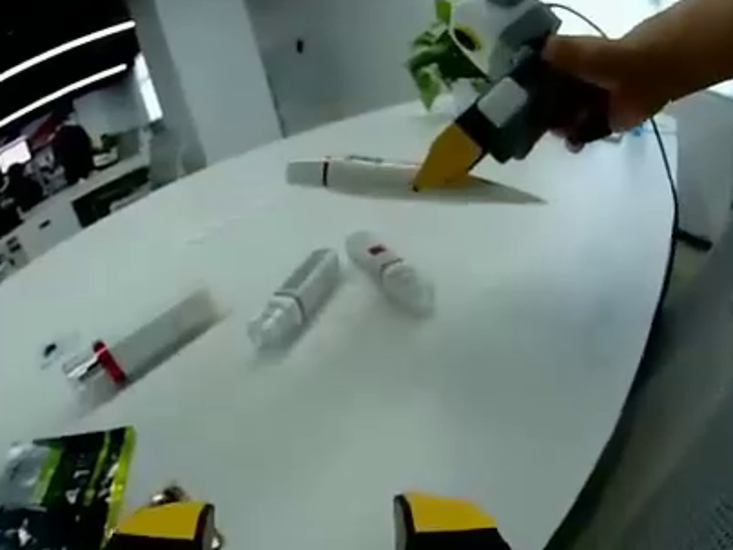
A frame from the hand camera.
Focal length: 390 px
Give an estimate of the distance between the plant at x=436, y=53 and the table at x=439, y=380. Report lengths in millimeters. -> About 996 millimeters
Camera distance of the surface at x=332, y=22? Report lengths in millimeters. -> About 2731 millimeters
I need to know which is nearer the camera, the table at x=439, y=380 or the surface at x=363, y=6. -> The table at x=439, y=380
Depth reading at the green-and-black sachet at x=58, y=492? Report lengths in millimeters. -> About 179 millimeters
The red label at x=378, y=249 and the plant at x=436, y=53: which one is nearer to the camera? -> The red label
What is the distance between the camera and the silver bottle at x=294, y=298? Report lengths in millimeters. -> About 314 millimeters
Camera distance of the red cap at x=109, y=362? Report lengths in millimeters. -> About 274 millimeters
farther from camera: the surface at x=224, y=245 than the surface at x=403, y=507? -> Yes
